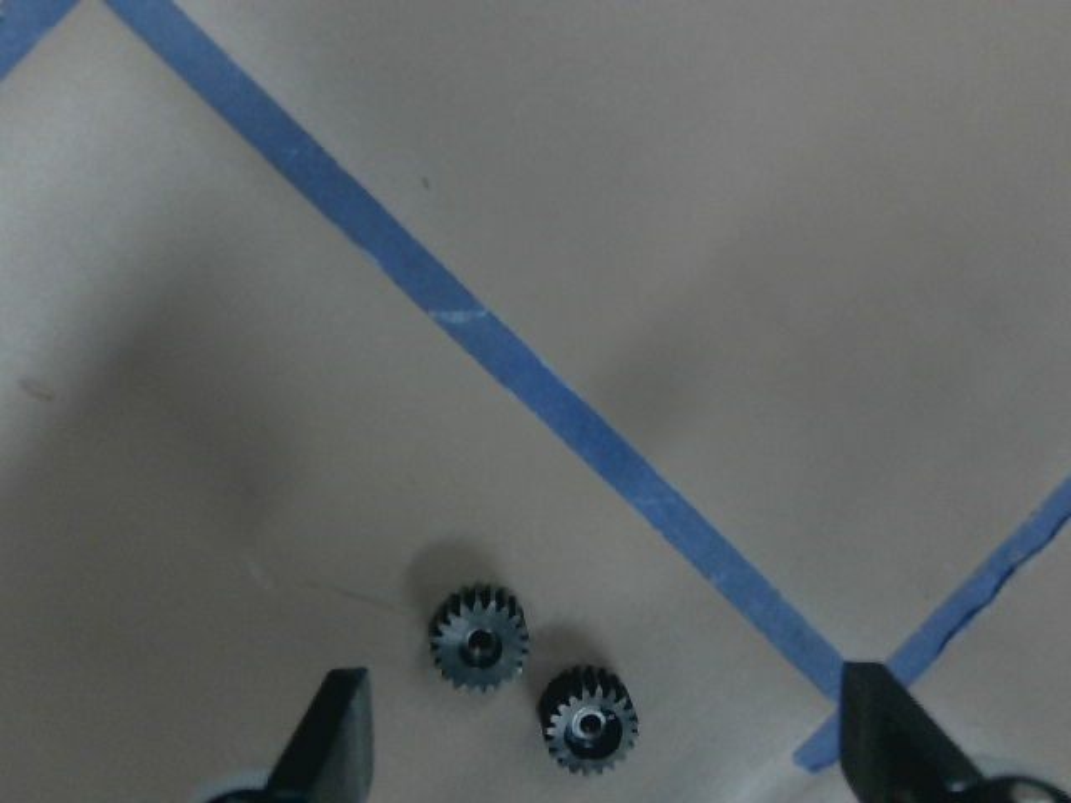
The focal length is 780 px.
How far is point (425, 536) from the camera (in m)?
0.17
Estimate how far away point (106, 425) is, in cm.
16.5
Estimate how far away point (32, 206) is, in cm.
15.8
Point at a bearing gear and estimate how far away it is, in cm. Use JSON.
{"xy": [589, 718], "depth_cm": 18.0}
